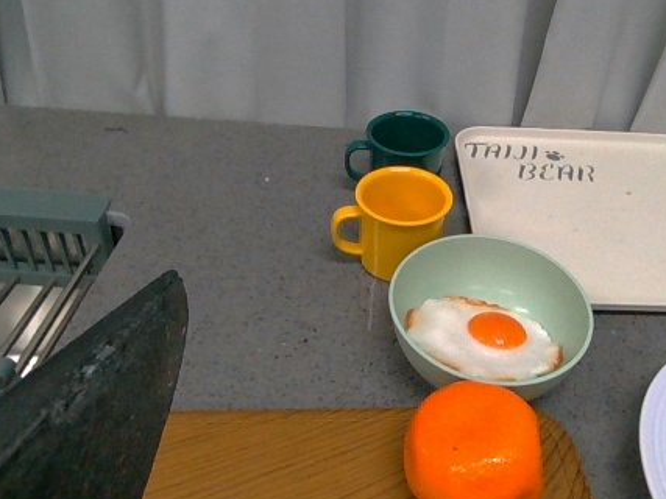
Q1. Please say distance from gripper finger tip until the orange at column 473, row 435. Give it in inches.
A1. Around 9 in, I'd say.

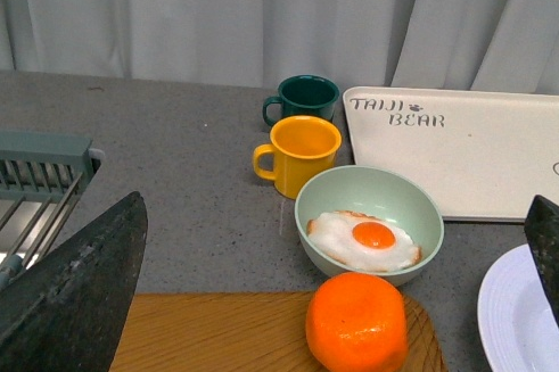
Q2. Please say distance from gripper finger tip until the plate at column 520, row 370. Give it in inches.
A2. Around 12 in, I'd say.

